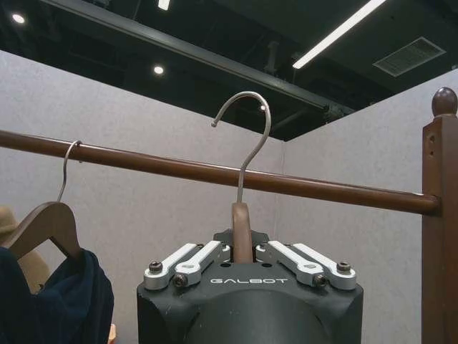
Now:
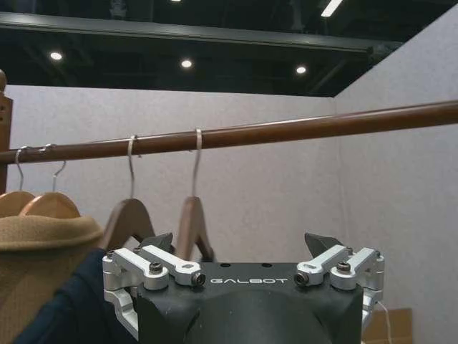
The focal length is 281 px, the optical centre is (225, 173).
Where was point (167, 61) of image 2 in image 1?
[139, 62]
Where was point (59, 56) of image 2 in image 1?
[22, 20]
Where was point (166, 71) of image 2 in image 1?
[136, 70]
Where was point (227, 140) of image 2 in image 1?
[166, 170]
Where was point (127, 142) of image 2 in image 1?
[68, 146]
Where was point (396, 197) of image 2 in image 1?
[318, 245]
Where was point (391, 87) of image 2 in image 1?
[334, 146]
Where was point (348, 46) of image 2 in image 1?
[309, 99]
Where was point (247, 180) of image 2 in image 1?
[189, 200]
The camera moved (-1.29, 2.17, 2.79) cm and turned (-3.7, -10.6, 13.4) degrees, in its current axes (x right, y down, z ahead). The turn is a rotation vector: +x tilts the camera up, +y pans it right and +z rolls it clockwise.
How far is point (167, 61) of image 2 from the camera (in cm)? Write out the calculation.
Match in image 1: (139, 62)
Lens distortion: small
Corrected for the turn = (139, 62) rotated by (3.7, 10.6, -13.4) degrees = (167, 63)
Disparity in y = 63 − 61 = 2 px, too small to triangulate
Estimated depth ≈ 504.4 cm
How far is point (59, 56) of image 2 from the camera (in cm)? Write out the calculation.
Match in image 1: (22, 20)
Lens distortion: small
Corrected for the turn = (22, 20) rotated by (3.7, 10.6, -13.4) degrees = (60, 57)
Disparity in x = 60 − 59 = 1 px, too small to triangulate
Estimated depth ≈ 433.5 cm
